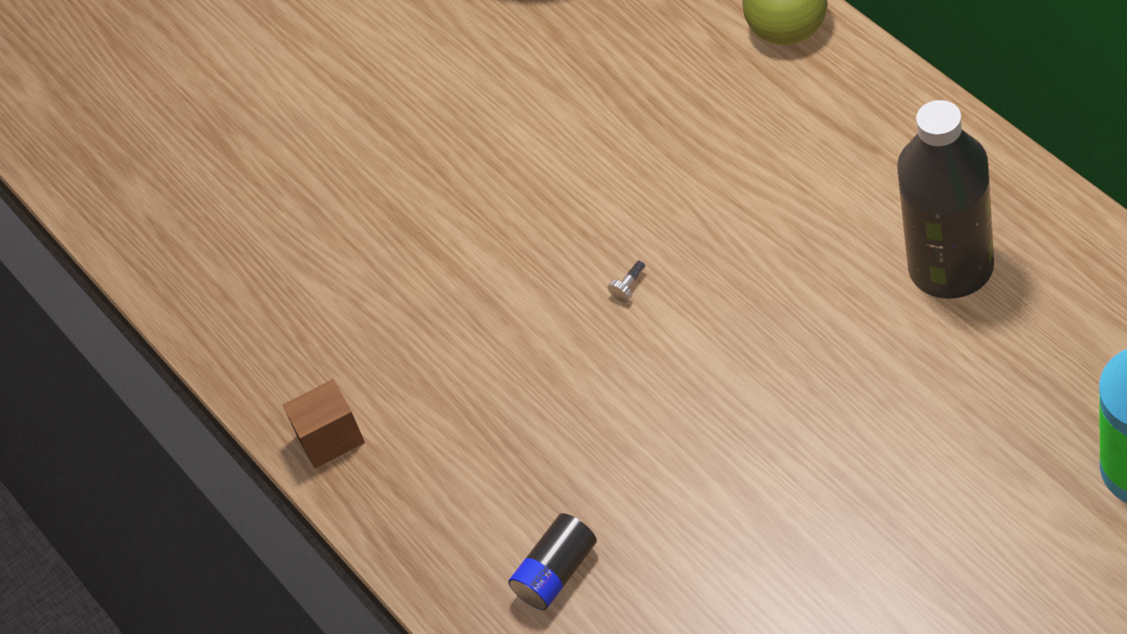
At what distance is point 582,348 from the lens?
6.025 ft

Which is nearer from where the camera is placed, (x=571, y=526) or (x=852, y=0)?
(x=571, y=526)

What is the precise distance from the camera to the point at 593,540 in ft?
5.625

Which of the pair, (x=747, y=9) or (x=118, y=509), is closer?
(x=118, y=509)

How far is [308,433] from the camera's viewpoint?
1.783 meters

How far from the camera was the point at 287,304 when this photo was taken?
191.1cm

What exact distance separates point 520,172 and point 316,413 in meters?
0.282

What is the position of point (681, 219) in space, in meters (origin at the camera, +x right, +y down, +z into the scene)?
(0.090, -0.075, 1.892)

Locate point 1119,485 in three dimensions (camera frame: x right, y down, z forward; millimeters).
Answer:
(375, 114, 1669)

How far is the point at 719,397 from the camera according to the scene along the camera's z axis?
178.9 cm

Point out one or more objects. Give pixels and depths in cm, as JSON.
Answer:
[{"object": "bottle", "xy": [946, 205], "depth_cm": 171.8}, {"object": "bolt", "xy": [624, 285], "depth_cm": 184.2}]

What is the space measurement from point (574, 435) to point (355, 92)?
1.322 ft

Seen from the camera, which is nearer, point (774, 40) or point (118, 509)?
point (118, 509)

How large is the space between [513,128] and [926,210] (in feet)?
1.289

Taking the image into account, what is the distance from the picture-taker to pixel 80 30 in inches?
83.89

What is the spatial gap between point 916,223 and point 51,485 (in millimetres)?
711

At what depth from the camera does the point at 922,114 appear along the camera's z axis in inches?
66.69

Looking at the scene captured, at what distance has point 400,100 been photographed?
2.017m
